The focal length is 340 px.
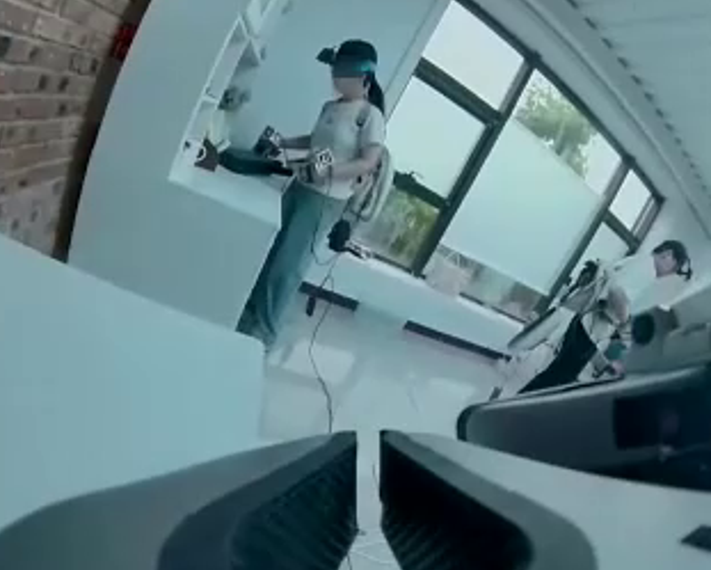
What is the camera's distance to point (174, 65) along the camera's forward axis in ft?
2.577

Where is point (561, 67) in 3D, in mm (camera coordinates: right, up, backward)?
(1787, 1885, -2409)

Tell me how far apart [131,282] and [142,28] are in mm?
754

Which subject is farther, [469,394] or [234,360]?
[469,394]

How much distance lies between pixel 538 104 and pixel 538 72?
0.948 ft

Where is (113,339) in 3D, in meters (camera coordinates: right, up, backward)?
(-0.280, -0.066, -0.356)

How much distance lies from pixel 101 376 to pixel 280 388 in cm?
146.8

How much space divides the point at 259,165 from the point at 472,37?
2171 mm

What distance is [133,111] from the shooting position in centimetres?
81.0

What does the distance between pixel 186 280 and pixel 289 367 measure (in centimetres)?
96.5

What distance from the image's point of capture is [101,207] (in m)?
0.896

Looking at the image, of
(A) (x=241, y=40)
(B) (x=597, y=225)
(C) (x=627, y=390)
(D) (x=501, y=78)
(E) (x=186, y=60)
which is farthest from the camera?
(B) (x=597, y=225)

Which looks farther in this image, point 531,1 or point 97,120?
point 531,1

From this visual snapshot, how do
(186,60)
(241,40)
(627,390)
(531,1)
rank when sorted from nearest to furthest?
(627,390) < (186,60) < (241,40) < (531,1)

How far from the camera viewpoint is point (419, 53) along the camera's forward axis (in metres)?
2.088

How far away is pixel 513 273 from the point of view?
3.314 m

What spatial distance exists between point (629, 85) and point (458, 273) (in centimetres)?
224.6

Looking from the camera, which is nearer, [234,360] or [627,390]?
[627,390]

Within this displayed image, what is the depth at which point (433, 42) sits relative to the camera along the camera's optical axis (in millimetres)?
2317

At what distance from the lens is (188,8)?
0.724 metres

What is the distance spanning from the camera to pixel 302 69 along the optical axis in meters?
1.930

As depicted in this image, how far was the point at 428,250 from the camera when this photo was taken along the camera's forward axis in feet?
9.889

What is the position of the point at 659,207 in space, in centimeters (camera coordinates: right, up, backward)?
(366.3, 90.2, -327.9)
